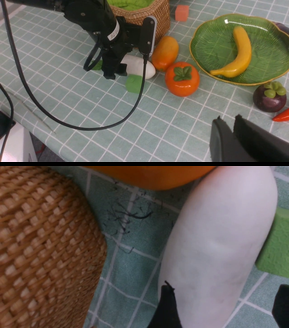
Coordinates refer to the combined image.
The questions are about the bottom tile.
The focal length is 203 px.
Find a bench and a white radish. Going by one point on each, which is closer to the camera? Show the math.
Bench: at (135, 265), depth ~ 19.3 cm
White radish: at (216, 245), depth ~ 11.3 cm
Compare the depths: 11.3 < 19.3
Closer to the camera: white radish
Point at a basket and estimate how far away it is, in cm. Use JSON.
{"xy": [45, 245], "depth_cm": 12.7}
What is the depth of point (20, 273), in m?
0.112
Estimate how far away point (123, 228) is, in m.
0.183
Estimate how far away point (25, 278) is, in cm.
11.3
